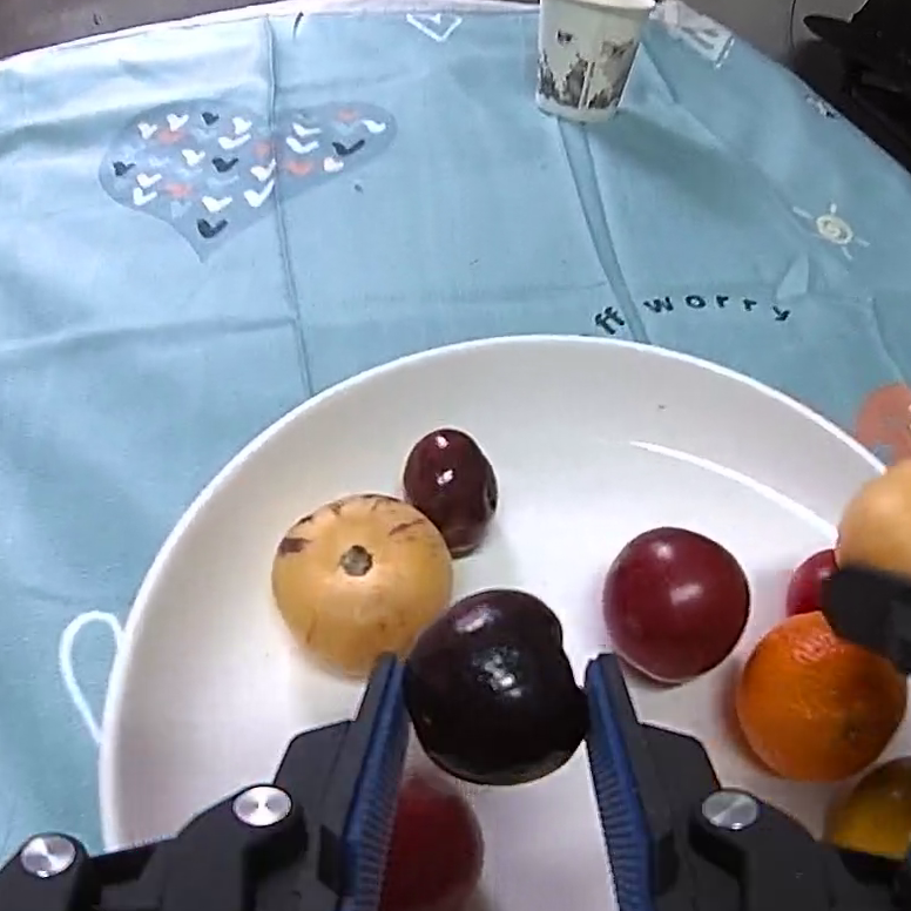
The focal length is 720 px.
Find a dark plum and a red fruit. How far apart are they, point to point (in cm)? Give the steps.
Dark plum: pixel (497, 689), depth ≈ 11.3 cm
Red fruit: pixel (426, 859), depth ≈ 13.0 cm
Difference in the image plane ≈ 4.4 cm
Depth difference = 13.0 - 11.3 = 1.7 cm
Straight-line distance = √(difference in the image plane² + depth difference²) = √(4.4² + 1.7²) = 4.7 cm
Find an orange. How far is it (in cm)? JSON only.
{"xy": [820, 697], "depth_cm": 15.7}
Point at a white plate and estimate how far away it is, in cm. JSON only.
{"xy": [213, 566], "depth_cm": 17.4}
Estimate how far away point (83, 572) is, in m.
0.195
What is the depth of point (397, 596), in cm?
17.0
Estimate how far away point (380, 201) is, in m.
0.325
